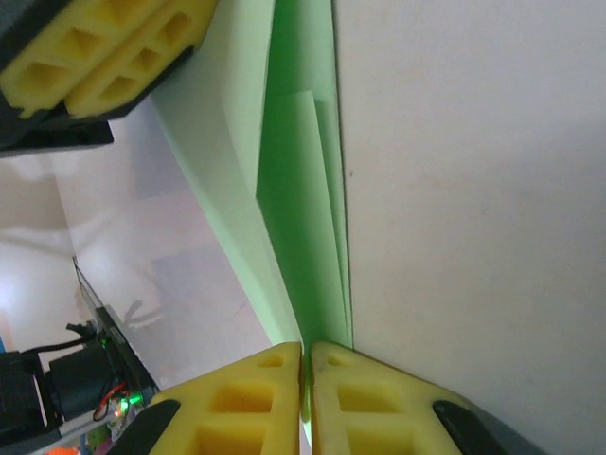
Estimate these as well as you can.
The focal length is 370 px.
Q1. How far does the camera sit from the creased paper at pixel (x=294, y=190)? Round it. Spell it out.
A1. nine centimetres

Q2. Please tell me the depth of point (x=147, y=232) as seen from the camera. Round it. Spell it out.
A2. twenty-one centimetres

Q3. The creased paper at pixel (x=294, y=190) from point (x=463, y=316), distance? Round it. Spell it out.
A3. four centimetres

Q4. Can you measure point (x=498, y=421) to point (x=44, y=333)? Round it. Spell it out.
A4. seventy-four centimetres

